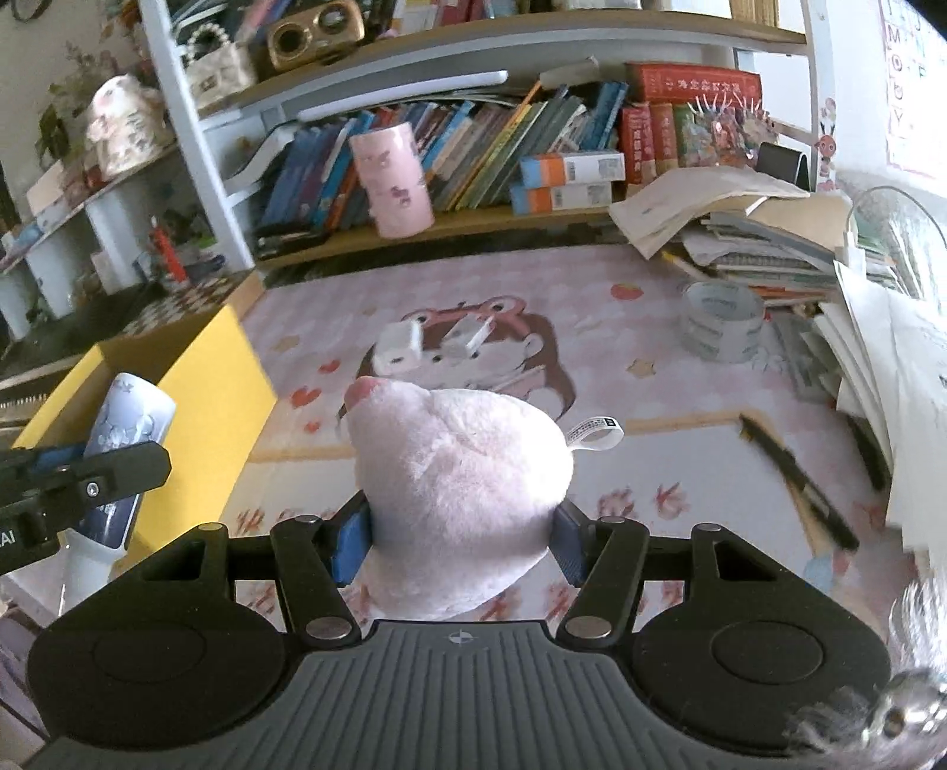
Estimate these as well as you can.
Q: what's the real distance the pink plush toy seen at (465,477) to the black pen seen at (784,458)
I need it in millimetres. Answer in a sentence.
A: The actual distance between the pink plush toy seen at (465,477) and the black pen seen at (784,458) is close to 273 mm.
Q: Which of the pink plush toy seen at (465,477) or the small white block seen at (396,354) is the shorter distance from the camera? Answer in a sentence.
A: Weighing the pink plush toy seen at (465,477) against the small white block seen at (396,354) for camera distance, the nearer is the pink plush toy.
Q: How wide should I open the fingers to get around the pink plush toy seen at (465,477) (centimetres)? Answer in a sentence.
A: From the image, the width of the pink plush toy seen at (465,477) is estimated at 5.6 cm.
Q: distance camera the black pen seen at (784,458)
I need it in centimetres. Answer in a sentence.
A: Seen from the camera, the black pen seen at (784,458) lies at a depth of 25.3 cm.
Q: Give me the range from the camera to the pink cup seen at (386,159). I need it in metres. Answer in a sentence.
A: The estimated depth of the pink cup seen at (386,159) from the camera is 0.538 m.
